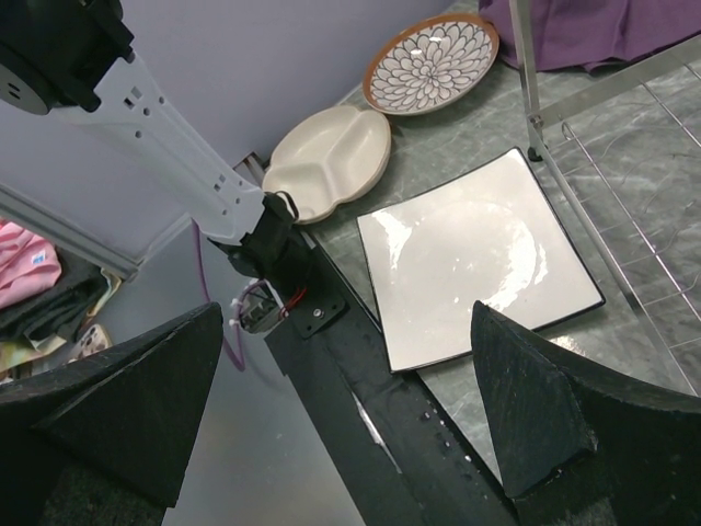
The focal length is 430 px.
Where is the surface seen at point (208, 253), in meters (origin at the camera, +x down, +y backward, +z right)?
(-0.013, -0.690, -0.242)

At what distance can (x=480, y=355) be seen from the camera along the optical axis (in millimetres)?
134

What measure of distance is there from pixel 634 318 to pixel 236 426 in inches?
17.40

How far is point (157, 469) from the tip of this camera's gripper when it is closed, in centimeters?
7.1

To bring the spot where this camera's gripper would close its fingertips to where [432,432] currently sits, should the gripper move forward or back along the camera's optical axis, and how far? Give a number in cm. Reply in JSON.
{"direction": "forward", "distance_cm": 26.5}

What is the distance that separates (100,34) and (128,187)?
1.458ft

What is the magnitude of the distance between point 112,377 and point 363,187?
0.50 meters

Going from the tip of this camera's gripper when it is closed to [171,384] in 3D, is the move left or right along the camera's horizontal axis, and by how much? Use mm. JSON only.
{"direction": "left", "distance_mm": 43}

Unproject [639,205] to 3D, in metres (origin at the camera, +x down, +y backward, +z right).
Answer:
(-0.057, -0.433, 0.285)

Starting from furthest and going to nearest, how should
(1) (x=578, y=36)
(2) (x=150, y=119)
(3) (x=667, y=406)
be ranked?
1. (1) (x=578, y=36)
2. (2) (x=150, y=119)
3. (3) (x=667, y=406)

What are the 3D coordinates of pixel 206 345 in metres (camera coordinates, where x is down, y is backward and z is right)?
(0.026, -0.133, -0.047)

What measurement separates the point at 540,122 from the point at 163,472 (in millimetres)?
470

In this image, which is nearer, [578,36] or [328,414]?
[328,414]

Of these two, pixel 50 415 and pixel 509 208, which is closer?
pixel 50 415

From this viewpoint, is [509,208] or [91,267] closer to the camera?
[509,208]

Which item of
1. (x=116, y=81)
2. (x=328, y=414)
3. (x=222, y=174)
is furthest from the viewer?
(x=328, y=414)

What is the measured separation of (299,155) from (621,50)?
45.0cm

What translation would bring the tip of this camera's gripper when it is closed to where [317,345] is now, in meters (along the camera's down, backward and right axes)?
(0.082, -0.366, -0.045)

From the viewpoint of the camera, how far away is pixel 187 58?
0.62 metres

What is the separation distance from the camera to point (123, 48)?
30.3 cm

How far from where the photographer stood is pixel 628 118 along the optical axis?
19.09 inches

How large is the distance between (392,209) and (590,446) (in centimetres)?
48.2

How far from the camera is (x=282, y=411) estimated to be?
0.50 m

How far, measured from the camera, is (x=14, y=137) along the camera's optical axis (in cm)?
57.1

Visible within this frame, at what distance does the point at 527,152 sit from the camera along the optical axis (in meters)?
0.52

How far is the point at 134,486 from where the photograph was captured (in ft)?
0.30

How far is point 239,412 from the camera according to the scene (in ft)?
1.71
